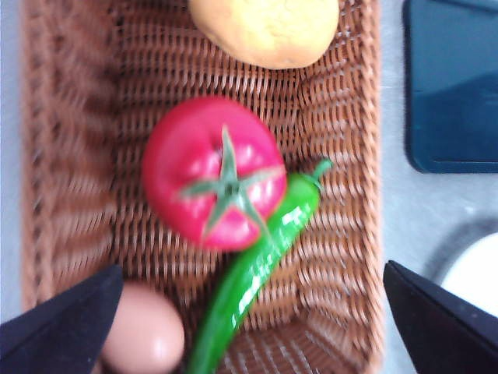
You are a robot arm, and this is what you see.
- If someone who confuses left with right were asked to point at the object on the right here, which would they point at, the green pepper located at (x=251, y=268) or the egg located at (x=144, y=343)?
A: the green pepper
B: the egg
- B
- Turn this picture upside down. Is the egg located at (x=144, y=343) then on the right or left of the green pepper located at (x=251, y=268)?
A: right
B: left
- A
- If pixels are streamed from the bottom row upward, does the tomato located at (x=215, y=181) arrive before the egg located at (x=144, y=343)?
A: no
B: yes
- A
